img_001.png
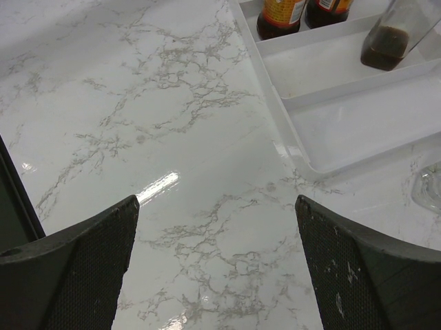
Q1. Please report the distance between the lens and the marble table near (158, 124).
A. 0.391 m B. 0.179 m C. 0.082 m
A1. A

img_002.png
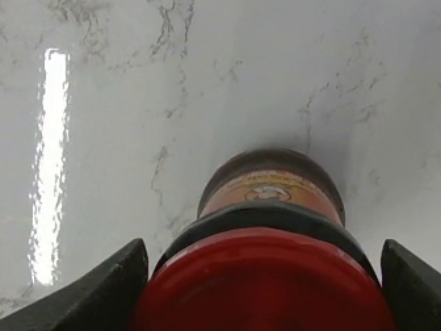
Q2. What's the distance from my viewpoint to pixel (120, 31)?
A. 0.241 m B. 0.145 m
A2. A

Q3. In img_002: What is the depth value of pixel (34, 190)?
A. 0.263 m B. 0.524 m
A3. A

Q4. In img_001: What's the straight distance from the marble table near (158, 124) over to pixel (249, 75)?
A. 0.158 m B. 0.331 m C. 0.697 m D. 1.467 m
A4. A

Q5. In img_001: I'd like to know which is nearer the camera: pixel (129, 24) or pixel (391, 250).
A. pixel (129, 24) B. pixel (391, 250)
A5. B

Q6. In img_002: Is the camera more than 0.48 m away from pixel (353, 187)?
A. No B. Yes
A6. A

